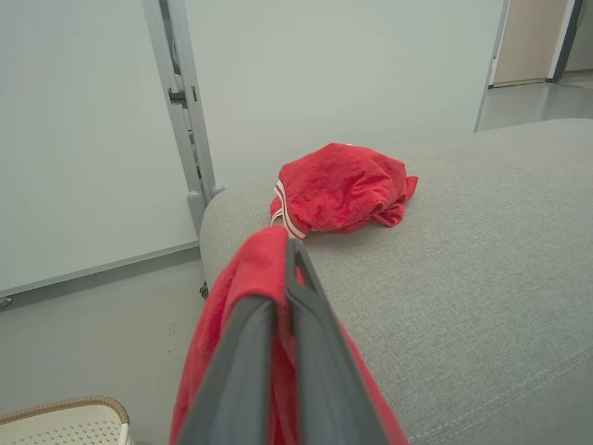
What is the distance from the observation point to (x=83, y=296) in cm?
80.8

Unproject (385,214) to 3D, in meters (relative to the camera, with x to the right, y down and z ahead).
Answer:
(0.114, -0.010, 0.401)

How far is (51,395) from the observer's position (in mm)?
565

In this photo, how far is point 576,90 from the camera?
2902 mm

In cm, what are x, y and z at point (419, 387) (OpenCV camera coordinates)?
(9.5, 12.7, 24.1)

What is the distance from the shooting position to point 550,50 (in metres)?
3.281

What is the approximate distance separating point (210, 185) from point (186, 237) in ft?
0.581

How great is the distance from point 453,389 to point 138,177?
0.771 metres

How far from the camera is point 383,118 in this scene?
965 mm

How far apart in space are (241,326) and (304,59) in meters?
0.841

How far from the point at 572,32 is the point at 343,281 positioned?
4605mm

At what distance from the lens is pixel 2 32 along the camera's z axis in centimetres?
51.4

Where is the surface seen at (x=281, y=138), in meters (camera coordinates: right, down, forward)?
(-0.042, -0.238, 0.859)

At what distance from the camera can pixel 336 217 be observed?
0.339 m

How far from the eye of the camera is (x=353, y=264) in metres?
0.342

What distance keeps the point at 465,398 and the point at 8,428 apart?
59.0 centimetres

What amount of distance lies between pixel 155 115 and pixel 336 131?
1.661 feet

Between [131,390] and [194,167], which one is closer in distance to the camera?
[131,390]

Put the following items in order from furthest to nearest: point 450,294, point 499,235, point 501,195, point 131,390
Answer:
point 131,390 > point 501,195 > point 499,235 > point 450,294

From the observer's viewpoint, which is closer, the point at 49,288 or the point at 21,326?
the point at 21,326

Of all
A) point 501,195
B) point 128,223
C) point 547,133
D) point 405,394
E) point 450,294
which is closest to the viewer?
point 405,394

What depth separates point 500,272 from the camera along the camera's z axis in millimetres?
322

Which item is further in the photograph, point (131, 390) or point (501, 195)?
point (131, 390)
